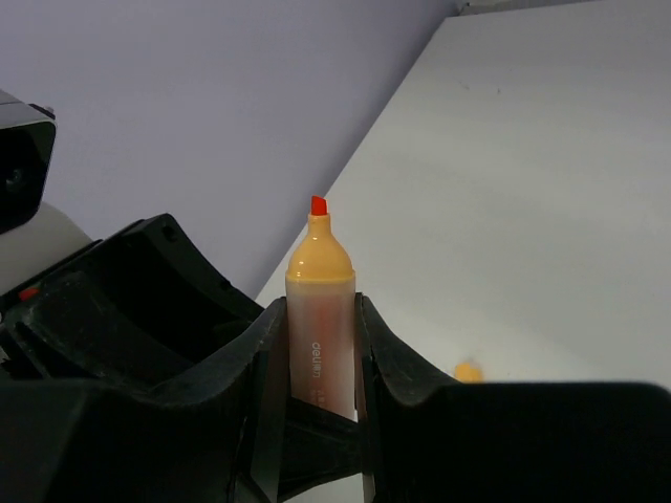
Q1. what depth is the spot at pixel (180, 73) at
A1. About 48 centimeters

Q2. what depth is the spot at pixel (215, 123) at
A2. About 52 centimeters

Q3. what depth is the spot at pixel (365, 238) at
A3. About 54 centimeters

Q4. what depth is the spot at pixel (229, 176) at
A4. About 55 centimeters

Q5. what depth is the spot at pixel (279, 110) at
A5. About 56 centimeters

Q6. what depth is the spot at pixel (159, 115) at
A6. About 48 centimeters

